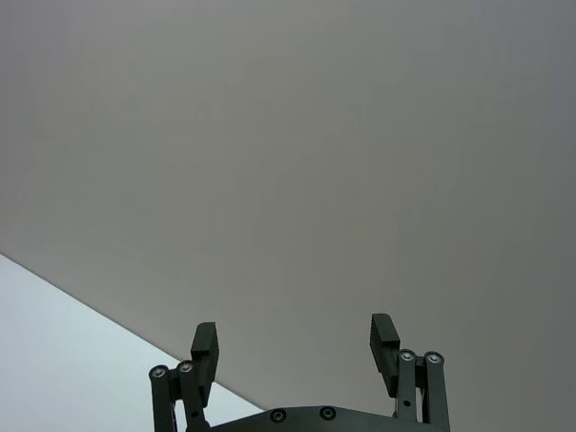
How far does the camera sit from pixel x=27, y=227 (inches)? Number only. 25.6
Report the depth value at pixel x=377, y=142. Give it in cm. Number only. 29.3
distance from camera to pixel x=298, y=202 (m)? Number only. 0.344
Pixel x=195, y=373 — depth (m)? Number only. 0.136
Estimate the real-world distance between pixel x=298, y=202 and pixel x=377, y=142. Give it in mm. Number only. 90
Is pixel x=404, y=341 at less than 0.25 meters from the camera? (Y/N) N
